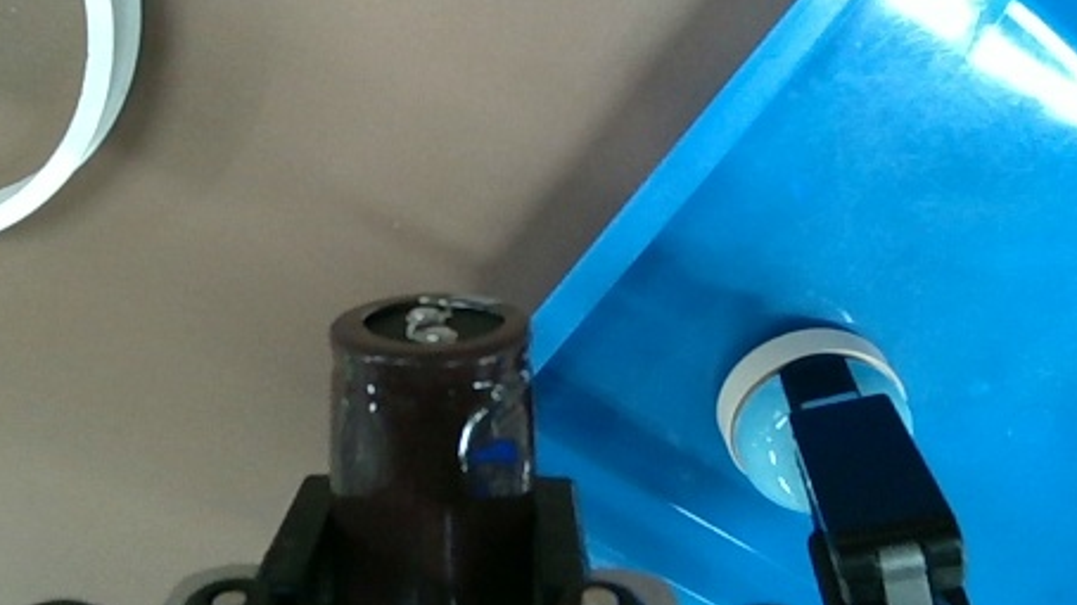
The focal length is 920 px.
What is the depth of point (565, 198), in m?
0.31
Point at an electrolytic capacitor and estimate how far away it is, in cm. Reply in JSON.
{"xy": [421, 444], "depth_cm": 12.7}
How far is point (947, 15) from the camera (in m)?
0.28
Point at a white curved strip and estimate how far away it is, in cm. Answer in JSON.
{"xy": [105, 39], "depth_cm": 25.7}
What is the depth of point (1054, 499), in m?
0.36
